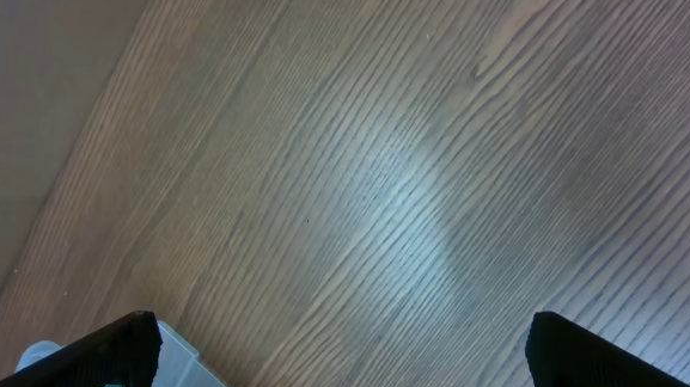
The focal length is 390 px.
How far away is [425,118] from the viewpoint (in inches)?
14.17

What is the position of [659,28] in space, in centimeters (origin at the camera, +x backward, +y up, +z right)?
(-30.5, 13.0, 24.6)

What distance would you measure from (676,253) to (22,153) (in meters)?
0.668

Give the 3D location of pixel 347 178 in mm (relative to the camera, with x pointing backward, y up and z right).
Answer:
(-383, 15, 2)

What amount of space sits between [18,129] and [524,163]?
0.541 meters

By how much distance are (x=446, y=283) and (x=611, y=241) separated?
5.38 inches

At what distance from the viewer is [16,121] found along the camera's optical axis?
0.428 meters

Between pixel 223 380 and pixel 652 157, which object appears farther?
pixel 223 380

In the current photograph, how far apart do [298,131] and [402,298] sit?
19.4 cm

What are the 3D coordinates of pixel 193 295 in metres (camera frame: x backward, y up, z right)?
(-0.440, -0.117, -0.174)

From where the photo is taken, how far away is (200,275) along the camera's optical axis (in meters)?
0.437

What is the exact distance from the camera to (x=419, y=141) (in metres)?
0.362

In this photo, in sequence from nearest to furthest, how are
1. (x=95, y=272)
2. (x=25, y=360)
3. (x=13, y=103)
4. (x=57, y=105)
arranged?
(x=25, y=360), (x=13, y=103), (x=57, y=105), (x=95, y=272)

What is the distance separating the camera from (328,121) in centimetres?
38.9

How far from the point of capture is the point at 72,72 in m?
0.443

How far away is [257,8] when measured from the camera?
41.2cm

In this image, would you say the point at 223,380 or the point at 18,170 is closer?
the point at 223,380

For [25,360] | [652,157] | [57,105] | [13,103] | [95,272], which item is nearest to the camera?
[652,157]

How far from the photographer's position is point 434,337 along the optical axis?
359mm

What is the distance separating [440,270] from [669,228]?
0.586 ft

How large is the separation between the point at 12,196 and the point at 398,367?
50.9 cm

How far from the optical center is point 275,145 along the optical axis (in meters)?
0.407

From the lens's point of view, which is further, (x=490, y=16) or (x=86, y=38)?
(x=86, y=38)
